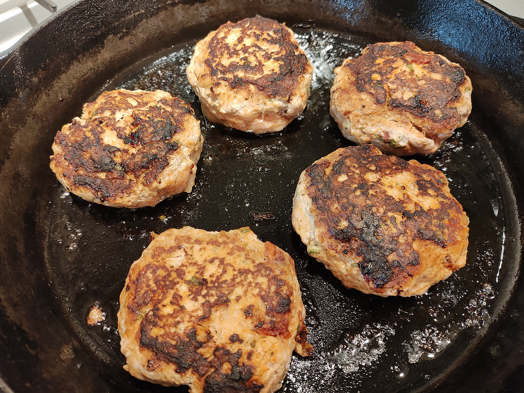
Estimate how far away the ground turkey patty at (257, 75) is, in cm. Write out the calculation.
Edge pixels: (186, 73), (312, 73)
True span ≈ 8.2 cm
Apparent span = 312 - 186 = 126 px
Focal length ≈ 380 px
Distance = focal length × true span / apparent span = 380 × 8.2 / 126 = 24.7 cm
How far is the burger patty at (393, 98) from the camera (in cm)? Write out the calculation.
Edge pixels: (330, 98), (471, 98)
True span ≈ 9.1 cm
Apparent span = 471 - 330 = 141 px
Distance = focal length × true span / apparent span = 380 × 9.1 / 141 = 24.5 cm
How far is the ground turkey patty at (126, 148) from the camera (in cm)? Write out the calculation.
Edge pixels: (52, 147), (202, 147)
True span ≈ 9.0 cm
Apparent span = 202 - 52 = 150 px
Distance = focal length × true span / apparent span = 380 × 9.0 / 150 = 22.8 cm
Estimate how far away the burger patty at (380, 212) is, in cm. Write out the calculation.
Edge pixels: (291, 220), (468, 220)
True span ≈ 9.0 cm
Apparent span = 468 - 291 = 177 px
Distance = focal length × true span / apparent span = 380 × 9.0 / 177 = 19.3 cm
